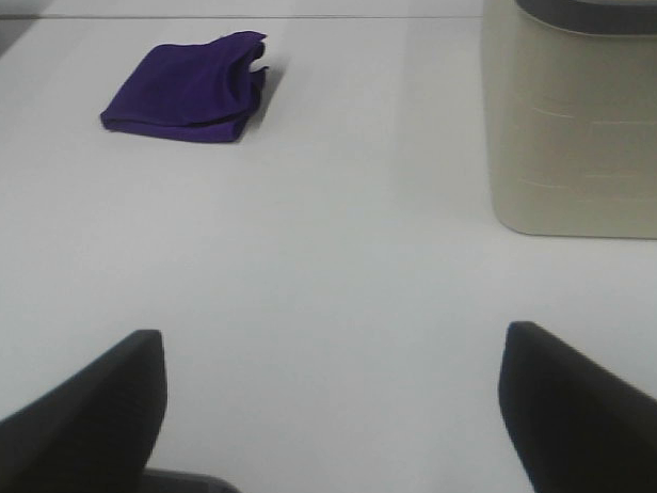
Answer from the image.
1. Which is nearest the camera out of the spot at (602, 375) and the spot at (302, 129)?
spot at (602, 375)
2. what is distance of the spot at (363, 462) to the camera
Answer in mm.
347
3. How far from the camera would you say the spot at (272, 356) is (mm)?
397
4. How far does the camera sit from the spot at (288, 145) (mm)?
540
5. Of the spot at (528, 408) and the spot at (428, 69), which lies nearer to the camera?
spot at (528, 408)
6. dist the spot at (302, 129) to the spot at (428, 69) (mm)?
170
7. How far apart, point to point, are the spot at (288, 145) and the spot at (528, 408) (mm)?
460
